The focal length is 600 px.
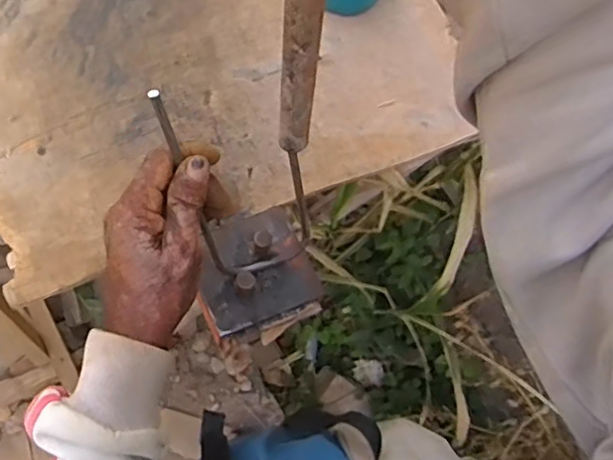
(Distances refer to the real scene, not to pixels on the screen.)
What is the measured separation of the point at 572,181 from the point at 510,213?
0.101 feet

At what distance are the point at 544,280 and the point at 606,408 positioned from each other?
0.074m

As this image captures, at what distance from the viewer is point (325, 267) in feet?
4.562

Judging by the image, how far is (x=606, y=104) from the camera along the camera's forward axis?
10.05 inches

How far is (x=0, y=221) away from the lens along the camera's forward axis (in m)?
0.495

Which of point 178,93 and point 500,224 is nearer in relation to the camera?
point 500,224

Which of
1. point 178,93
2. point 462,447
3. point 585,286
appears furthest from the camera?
point 462,447

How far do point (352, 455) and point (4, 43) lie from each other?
0.502 meters

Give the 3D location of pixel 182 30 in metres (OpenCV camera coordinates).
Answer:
(-0.126, -0.200, 0.585)

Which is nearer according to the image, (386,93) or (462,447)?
(386,93)

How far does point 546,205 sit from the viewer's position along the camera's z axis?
0.295 metres

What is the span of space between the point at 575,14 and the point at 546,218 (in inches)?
3.98

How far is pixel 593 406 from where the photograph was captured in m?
0.343

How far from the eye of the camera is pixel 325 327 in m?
1.820

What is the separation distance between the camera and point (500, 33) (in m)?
0.242

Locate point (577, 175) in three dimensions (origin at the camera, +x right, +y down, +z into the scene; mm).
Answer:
(115, -23, 282)

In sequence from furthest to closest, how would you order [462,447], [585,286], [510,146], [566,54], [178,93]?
[462,447]
[178,93]
[585,286]
[510,146]
[566,54]

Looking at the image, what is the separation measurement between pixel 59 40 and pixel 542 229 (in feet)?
1.554

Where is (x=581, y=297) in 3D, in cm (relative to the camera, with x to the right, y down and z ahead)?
(13.4, 3.4, 32.3)

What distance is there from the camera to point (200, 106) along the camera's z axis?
1.859 ft

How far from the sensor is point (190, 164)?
0.383 meters

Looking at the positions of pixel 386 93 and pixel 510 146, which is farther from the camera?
pixel 386 93

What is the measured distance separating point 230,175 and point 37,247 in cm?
18.6
